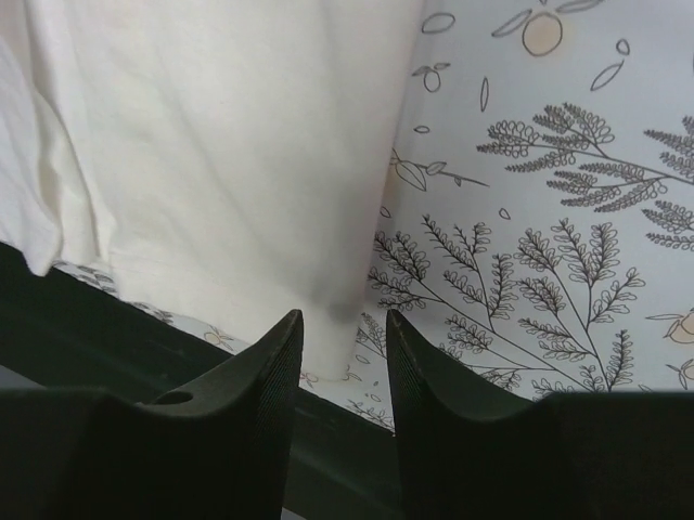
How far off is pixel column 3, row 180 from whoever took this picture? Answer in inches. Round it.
8 in

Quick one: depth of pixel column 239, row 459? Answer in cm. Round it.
6 cm

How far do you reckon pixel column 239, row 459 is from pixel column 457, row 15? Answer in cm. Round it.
11 cm

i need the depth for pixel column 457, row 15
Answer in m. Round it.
0.11 m

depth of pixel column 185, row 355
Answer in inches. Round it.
9 in

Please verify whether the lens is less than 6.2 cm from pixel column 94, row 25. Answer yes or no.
No

